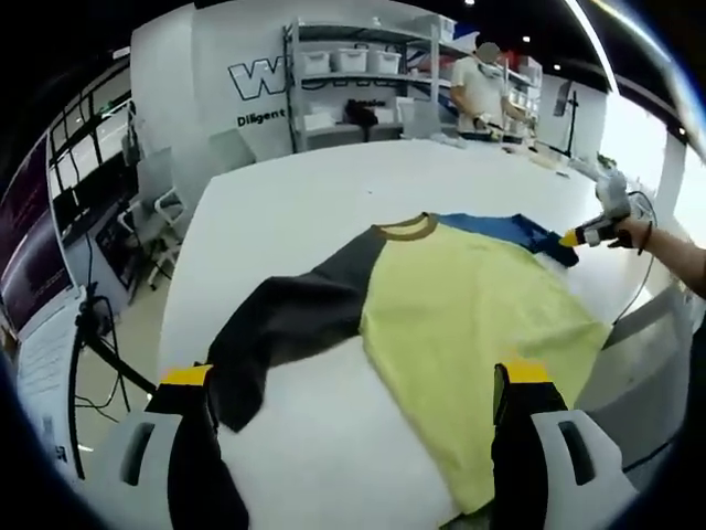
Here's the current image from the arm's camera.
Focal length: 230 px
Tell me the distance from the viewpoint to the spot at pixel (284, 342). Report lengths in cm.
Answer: 24.3
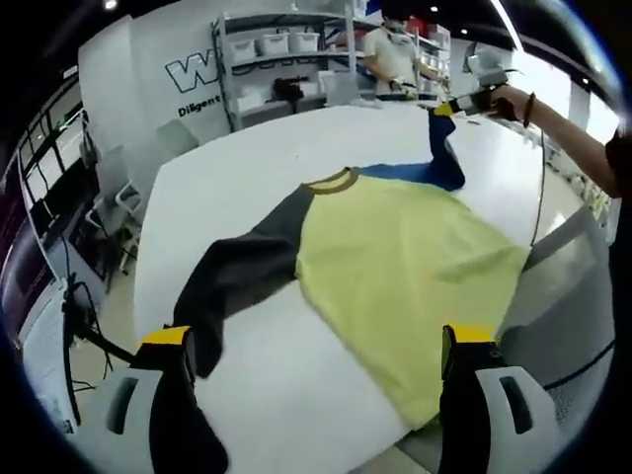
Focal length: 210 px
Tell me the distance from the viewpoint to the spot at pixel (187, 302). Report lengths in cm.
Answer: 23.8
